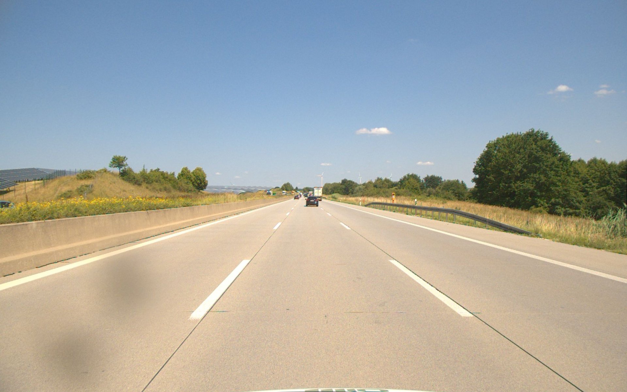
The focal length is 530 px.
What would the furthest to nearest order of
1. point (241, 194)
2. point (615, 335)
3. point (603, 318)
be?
1. point (241, 194)
2. point (603, 318)
3. point (615, 335)

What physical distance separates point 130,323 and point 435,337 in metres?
3.56

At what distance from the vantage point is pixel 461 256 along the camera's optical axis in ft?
44.3

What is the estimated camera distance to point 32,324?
242 inches

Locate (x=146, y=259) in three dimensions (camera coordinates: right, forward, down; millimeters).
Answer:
(-4018, 12329, 1487)

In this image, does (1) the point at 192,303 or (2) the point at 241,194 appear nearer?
(1) the point at 192,303

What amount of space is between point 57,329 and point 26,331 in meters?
0.31

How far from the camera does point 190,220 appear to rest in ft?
84.4

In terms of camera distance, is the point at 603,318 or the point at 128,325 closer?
the point at 128,325

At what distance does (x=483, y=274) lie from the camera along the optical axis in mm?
10310

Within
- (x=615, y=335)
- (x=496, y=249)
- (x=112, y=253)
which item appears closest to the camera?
(x=615, y=335)

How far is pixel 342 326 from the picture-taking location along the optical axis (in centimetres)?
618

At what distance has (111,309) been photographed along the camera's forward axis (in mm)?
7014

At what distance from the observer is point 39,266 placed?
1096 cm

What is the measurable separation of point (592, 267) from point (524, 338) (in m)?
6.95

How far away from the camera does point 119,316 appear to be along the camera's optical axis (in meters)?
6.66

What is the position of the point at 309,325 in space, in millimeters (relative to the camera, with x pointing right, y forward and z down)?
(-111, 6178, 1486)

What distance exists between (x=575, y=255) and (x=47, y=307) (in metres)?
12.4

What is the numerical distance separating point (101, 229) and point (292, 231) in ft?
29.4

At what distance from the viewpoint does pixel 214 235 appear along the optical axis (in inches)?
764

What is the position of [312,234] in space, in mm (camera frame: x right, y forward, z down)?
(-247, 20184, 1527)

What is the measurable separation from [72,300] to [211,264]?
4.19 metres

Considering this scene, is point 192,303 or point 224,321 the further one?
point 192,303
